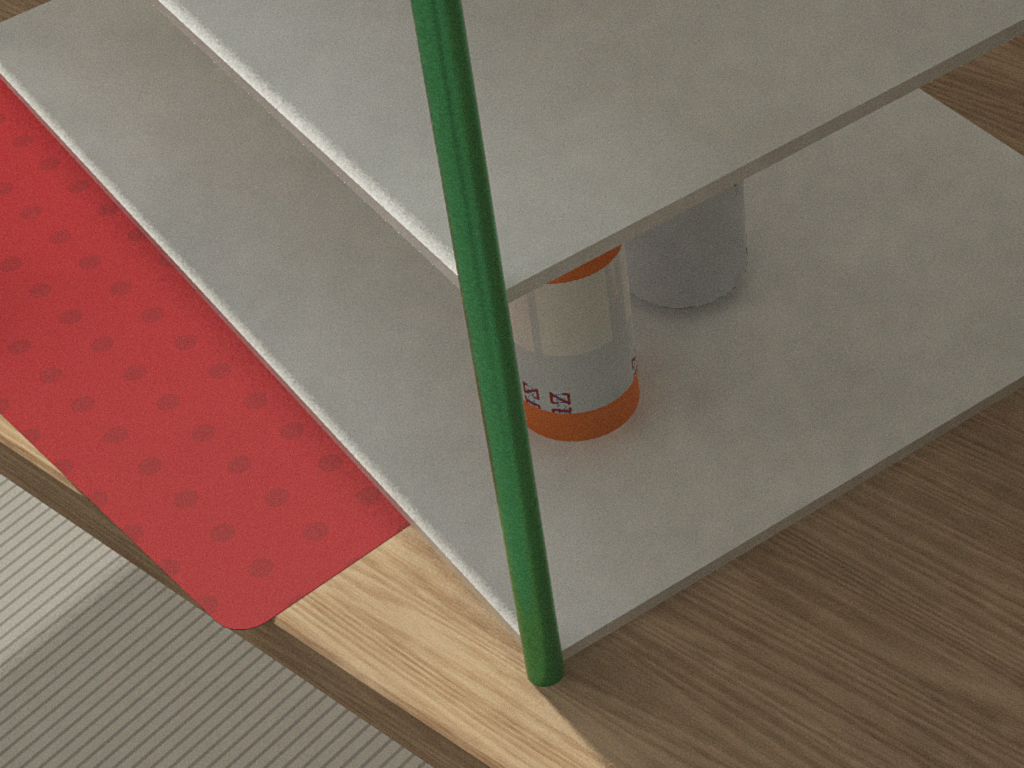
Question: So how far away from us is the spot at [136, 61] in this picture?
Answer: about 1059 millimetres

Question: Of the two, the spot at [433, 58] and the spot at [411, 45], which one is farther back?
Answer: the spot at [411, 45]

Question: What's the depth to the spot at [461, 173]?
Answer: about 605 millimetres

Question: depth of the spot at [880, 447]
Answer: about 814 millimetres

